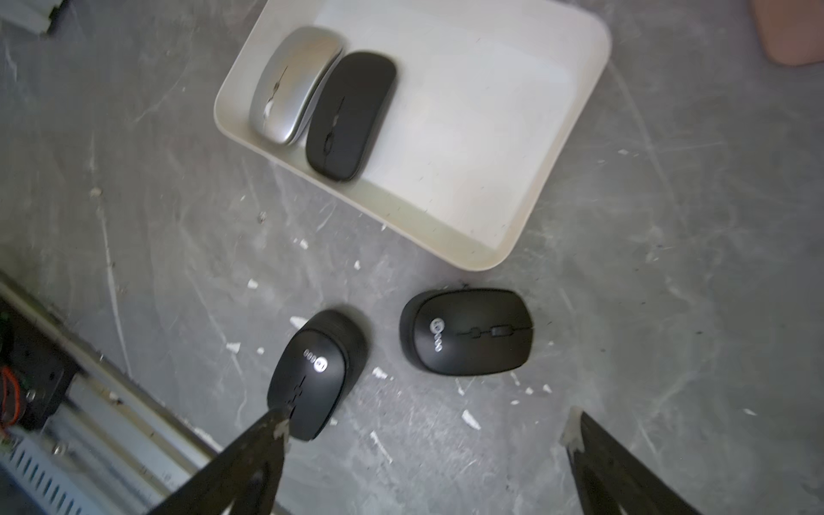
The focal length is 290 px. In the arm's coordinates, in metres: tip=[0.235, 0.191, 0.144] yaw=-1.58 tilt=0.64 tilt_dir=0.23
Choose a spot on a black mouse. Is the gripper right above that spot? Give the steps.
Black mouse: pixel (465, 329)
Going straight down, the gripper lands at: (444, 360)
Error right in the picture ≈ 0.015 m
Error up in the picture ≈ 0.020 m
Picture right, in the arm's axes = (cos(yaw), sin(yaw)) = (cos(-1.58), sin(-1.58)) = (-0.009, -1.000)
Picture up, in the arm's axes = (-sin(yaw), cos(yaw)) = (1.000, -0.009)
Move = error right × picture right + error up × picture up = 0.015 × (-0.009, -1.000) + 0.020 × (1.000, -0.009) = (0.020, -0.015) m
Target = tip + move = (0.235, 0.191) + (0.020, -0.015) = (0.255, 0.176) m
Length of the move = √(0.020² + (-0.015)²) = 0.025 m
Lined up (within 0.02 m)? 0.025 ≥ 0.02, so no
